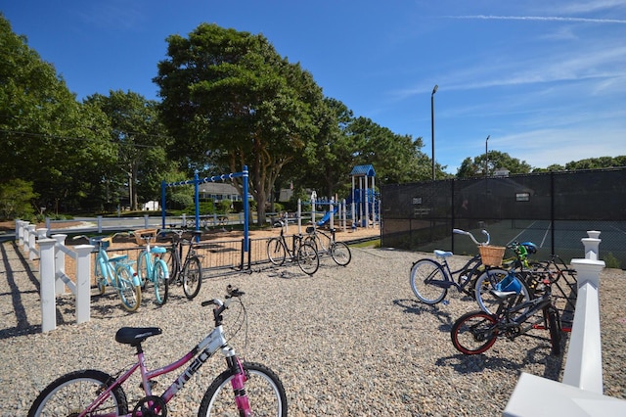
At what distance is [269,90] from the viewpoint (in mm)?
16516

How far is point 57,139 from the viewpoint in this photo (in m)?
16.4

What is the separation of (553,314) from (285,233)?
1345 cm

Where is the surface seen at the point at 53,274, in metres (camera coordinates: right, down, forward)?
(-3.40, 0.87, 4.38)

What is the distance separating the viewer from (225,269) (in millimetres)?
8164

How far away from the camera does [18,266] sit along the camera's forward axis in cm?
855

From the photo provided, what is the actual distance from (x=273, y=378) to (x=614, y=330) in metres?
4.53

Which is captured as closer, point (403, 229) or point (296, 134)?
point (403, 229)

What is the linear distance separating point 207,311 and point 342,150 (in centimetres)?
2126

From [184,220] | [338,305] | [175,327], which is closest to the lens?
[175,327]

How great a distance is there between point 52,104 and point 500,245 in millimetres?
21817

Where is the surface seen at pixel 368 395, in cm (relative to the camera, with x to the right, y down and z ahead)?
(48, 163, 290)

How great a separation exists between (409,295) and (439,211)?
205 inches

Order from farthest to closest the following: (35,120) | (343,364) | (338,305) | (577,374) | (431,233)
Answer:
(35,120) > (431,233) > (338,305) > (343,364) > (577,374)

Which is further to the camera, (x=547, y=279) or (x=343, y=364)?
(x=547, y=279)

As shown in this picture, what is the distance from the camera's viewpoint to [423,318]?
15.8 feet

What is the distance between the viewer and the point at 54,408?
2.25 meters

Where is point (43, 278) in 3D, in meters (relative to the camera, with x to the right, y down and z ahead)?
(-3.44, 0.89, 4.27)

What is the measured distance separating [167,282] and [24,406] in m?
2.68

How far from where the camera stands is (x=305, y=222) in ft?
81.1

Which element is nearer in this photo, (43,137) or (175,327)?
(175,327)

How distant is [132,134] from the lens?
40.2 metres

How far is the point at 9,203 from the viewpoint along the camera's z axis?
21.8 meters
